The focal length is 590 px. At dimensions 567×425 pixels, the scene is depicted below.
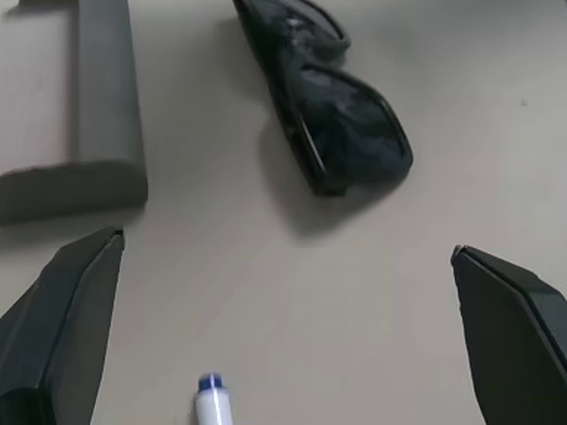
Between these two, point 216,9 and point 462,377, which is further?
point 216,9

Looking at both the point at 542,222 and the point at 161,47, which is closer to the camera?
the point at 542,222

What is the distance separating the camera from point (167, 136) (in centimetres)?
24.7

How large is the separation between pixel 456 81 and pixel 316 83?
75mm

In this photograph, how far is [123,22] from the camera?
0.866 feet

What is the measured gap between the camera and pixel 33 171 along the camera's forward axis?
7.69 inches

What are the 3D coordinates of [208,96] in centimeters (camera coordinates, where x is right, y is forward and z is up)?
(-3.4, 26.6, 5.3)

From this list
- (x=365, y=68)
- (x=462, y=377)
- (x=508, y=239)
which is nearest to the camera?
(x=462, y=377)

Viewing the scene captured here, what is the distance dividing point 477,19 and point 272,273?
198 mm

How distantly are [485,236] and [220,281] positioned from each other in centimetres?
10.0

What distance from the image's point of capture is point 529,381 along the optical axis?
94 millimetres

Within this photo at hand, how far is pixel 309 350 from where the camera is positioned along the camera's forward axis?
18.8 centimetres

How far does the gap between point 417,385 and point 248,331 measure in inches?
2.18

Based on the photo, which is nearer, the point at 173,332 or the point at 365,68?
the point at 173,332

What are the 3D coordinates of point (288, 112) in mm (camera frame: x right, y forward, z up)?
(2, 245, 42)

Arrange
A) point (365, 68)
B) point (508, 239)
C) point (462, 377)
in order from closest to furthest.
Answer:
point (462, 377), point (508, 239), point (365, 68)

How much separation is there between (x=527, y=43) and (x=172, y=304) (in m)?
0.228

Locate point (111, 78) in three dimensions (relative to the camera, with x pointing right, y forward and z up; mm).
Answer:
(-69, 231, 54)

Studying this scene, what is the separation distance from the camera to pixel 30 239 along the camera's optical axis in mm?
208

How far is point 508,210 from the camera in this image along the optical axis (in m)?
0.232

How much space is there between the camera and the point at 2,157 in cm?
23.5

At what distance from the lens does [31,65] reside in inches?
10.78

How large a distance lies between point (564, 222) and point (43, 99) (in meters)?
0.225
